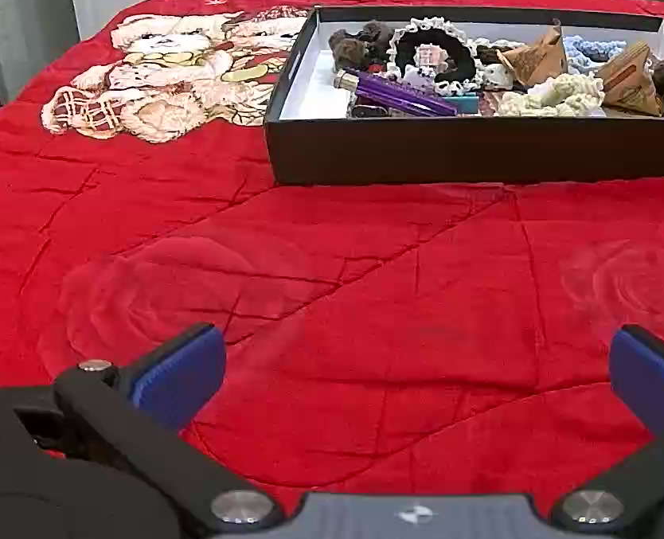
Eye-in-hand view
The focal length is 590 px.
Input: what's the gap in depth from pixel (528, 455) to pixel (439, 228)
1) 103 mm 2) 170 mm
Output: 1
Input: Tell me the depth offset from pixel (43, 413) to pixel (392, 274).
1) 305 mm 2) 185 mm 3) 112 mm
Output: 2
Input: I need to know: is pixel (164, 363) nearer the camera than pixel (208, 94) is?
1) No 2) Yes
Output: 2
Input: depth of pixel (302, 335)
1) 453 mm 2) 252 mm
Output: 2
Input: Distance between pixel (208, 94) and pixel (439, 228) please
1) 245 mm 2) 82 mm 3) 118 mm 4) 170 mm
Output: 1
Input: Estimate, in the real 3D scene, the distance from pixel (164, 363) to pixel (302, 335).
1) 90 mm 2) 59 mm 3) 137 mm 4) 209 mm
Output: 3
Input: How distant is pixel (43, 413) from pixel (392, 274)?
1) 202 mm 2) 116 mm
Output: 1
